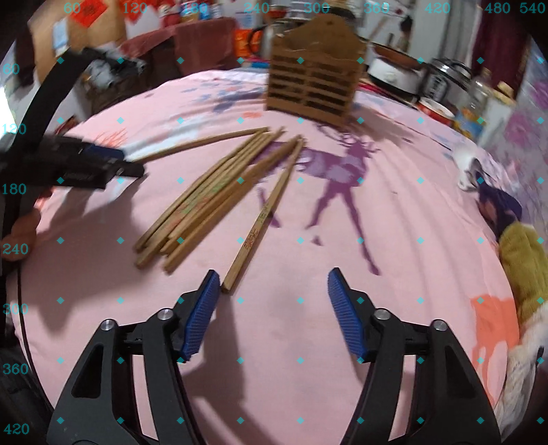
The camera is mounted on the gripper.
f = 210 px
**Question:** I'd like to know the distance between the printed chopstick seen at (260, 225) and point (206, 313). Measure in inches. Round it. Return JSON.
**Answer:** {"result_in": 3}

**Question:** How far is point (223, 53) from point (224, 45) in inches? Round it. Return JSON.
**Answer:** {"result_in": 4}

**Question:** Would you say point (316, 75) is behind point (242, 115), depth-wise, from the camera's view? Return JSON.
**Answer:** {"result": false}

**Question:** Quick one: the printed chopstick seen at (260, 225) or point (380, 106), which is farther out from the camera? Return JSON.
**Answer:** {"result": "point (380, 106)"}

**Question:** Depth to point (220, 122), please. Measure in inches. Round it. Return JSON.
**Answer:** {"result_in": 11}

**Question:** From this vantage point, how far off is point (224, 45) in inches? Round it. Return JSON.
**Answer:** {"result_in": 59}

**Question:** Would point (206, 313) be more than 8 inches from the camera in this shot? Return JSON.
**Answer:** {"result": false}

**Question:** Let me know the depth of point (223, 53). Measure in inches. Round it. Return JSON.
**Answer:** {"result_in": 62}

